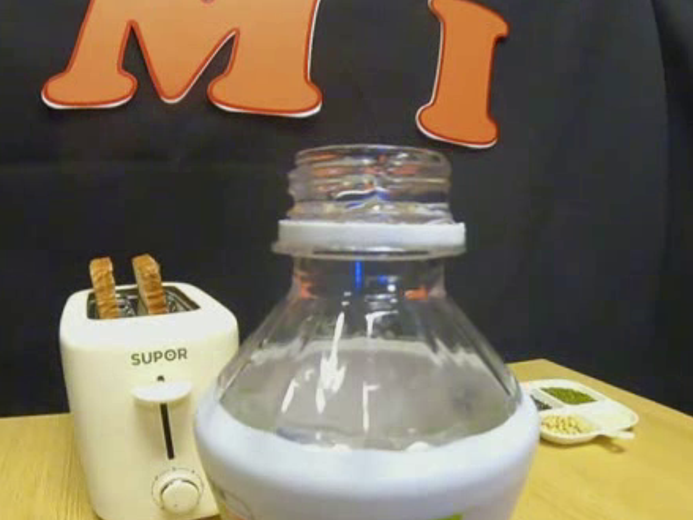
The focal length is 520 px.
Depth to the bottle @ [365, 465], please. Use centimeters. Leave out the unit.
6.3

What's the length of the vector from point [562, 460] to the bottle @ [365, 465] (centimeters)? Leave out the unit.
44.0

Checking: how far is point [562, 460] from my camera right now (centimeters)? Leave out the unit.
41.5

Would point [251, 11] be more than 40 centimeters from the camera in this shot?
Yes.

